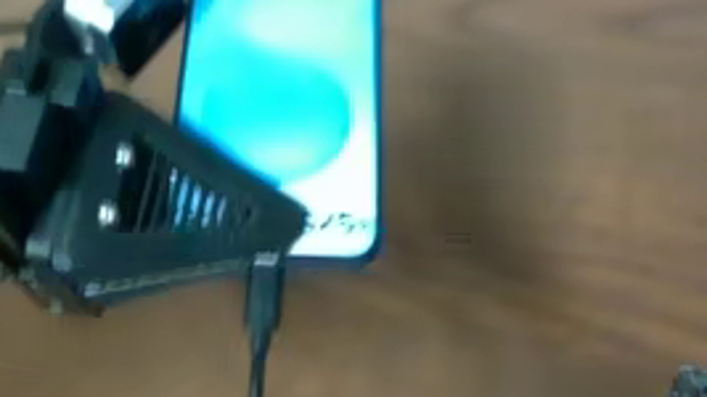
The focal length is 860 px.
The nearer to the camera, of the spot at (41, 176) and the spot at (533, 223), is the spot at (41, 176).
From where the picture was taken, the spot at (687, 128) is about 526 mm away.
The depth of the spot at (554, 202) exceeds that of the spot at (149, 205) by 222 mm.
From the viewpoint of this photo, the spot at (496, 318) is 464 mm away.
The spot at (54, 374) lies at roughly 478 mm from the camera.
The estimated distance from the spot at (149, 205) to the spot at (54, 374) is 241 mm.
